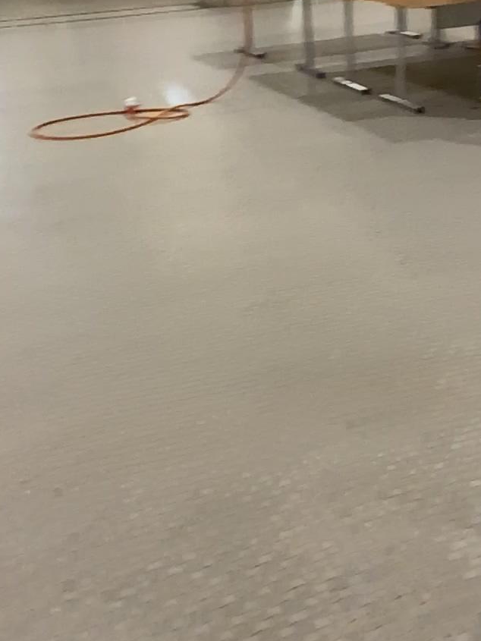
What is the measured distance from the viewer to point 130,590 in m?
2.76

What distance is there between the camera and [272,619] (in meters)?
2.62

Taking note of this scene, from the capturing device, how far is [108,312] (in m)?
4.41

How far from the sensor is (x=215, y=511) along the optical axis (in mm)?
3051

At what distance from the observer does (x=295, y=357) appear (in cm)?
391

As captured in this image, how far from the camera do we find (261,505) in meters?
3.06

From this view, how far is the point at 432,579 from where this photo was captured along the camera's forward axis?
2.71m
